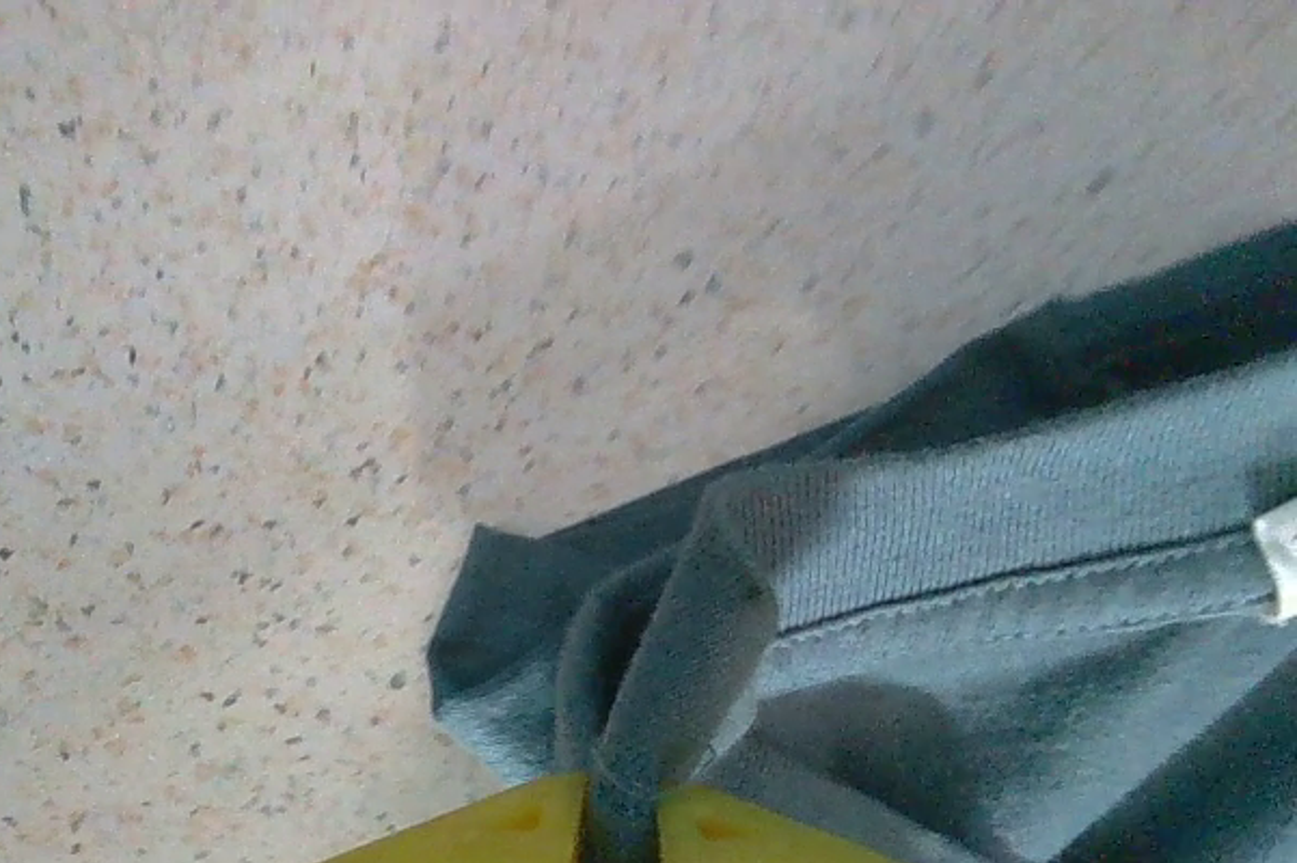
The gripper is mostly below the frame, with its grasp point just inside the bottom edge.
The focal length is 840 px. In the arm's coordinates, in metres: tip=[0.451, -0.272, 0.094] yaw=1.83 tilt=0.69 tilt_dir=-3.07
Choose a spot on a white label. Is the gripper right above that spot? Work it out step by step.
White label: pixel (1276, 529)
Spot straight below the gripper: (617, 825)
Gap right in the image ≈ 0.072 m
Gap up in the image ≈ 0.032 m
Image right, in the arm's axes = (cos(yaw), sin(yaw)) = (cos(1.83), sin(1.83)) = (-0.256, 0.967)
Image up, in the arm's axes = (-sin(yaw), cos(yaw)) = (-0.967, -0.256)
Move = gap right · image right + gap up · image up = 0.072 · (-0.256, 0.967) + 0.032 · (-0.967, -0.256) = (-0.049, 0.061) m
New position = tip + move = (0.451, -0.272) + (-0.049, 0.061) = (0.402, -0.211) m
Distance to move = √((-0.049)² + 0.061²) = 0.078 m
Lined up (within 0.02 m)? 0.078 ≥ 0.02, so no
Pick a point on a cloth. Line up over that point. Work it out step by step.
Cloth: pixel (959, 626)
Spot straight below the gripper: (617, 825)
Gap right in the image ≈ 0.040 m
Gap up in the image ≈ 0.022 m
Image right, in the arm's axes = (cos(yaw), sin(yaw)) = (cos(1.83), sin(1.83)) = (-0.256, 0.967)
Image up, in the arm's axes = (-sin(yaw), cos(yaw)) = (-0.967, -0.256)
Move = gap right · image right + gap up · image up = 0.040 · (-0.256, 0.967) + 0.022 · (-0.967, -0.256) = (-0.032, 0.033) m
New position = tip + move = (0.451, -0.272) + (-0.032, 0.033) = (0.419, -0.239) m
Distance to move = √((-0.032)² + 0.033²) = 0.046 m
Lined up before the move (within 0.02 m)? 0.046 ≥ 0.02, so no
